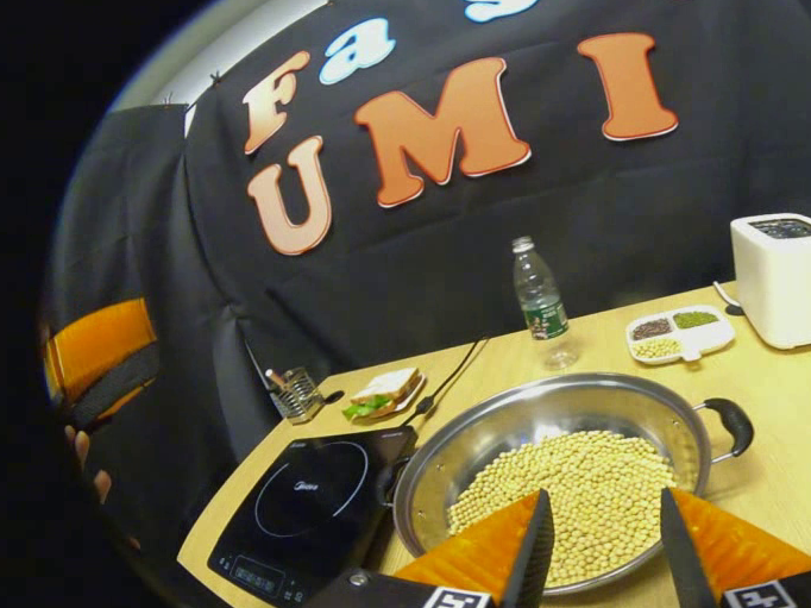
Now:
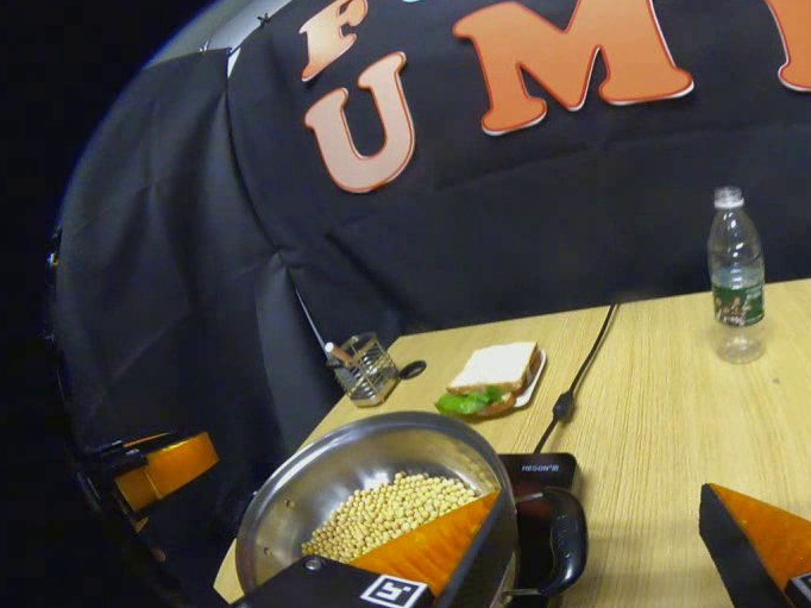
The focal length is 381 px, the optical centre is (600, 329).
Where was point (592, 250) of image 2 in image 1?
[465, 296]
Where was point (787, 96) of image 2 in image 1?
[613, 147]
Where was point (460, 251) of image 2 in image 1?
[368, 302]
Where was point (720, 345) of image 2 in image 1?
[547, 358]
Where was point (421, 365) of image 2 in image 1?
[340, 394]
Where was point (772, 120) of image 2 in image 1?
[599, 171]
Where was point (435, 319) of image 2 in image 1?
[354, 360]
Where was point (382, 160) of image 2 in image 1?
[307, 229]
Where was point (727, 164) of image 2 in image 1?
[559, 215]
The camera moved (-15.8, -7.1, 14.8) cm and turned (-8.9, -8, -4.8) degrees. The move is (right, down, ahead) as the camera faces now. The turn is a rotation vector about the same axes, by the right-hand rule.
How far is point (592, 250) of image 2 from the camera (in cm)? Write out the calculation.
Match in image 1: (465, 296)
Lens distortion: too large to triangulate
Depth by eye ~ 66.1 cm
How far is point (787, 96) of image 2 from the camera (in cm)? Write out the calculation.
Match in image 1: (613, 147)
Lens distortion: too large to triangulate
Depth by eye ~ 45.7 cm
